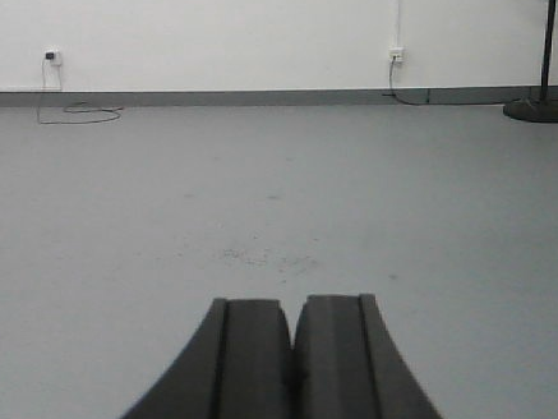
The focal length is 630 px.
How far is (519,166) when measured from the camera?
2692 millimetres

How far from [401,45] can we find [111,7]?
1.675 metres

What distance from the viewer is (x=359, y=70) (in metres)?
3.650

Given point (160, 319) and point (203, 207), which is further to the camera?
point (203, 207)

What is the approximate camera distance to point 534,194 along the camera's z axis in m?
2.423

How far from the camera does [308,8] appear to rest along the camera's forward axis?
11.562 feet

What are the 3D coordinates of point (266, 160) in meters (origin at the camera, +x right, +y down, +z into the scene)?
(-0.058, -0.226, 2.888)

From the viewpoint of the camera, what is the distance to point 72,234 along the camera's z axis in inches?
88.09

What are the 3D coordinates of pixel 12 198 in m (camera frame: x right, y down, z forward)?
(-1.066, -0.045, 2.565)

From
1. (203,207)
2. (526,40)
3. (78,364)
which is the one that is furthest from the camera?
(526,40)

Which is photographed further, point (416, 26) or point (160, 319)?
point (416, 26)

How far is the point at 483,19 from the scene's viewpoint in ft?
11.351

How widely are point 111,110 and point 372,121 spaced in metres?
1.554

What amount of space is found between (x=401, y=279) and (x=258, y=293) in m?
0.436

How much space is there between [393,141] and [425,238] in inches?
40.93

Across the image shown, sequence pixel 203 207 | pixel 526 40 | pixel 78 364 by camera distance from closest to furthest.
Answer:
pixel 78 364
pixel 203 207
pixel 526 40

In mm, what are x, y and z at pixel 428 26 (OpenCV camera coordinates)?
(840, -1032, 3504)

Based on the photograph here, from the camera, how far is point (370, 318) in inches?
5.98

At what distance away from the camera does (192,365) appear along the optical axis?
117 millimetres

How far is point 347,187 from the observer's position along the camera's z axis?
2555mm

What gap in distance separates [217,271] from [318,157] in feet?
3.561

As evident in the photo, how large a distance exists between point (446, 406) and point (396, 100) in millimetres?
2570
